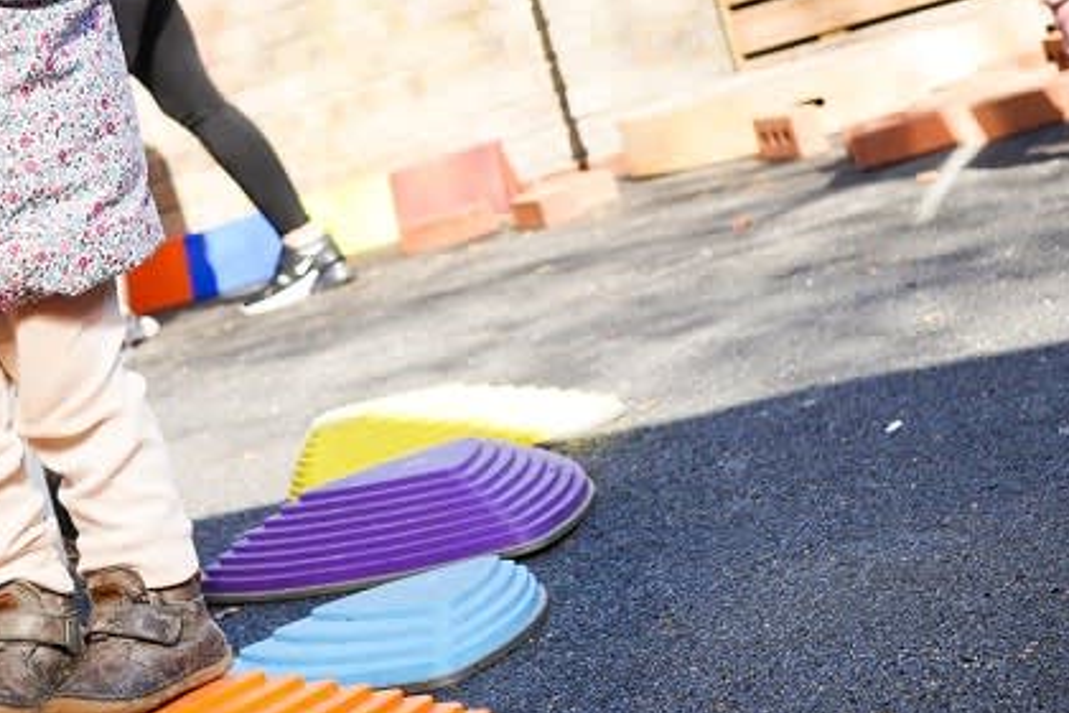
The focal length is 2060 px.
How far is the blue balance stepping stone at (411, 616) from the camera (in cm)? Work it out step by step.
Opposite edges: (237, 669), (542, 583)
Actual size ≈ 36.5 cm
Size in pixels = √((542 - 237)² + (669 - 583)²) = 317 px
Distance = focal length × actual size / size in pixels = 2060 × 36.5 / 317 = 237.2 cm
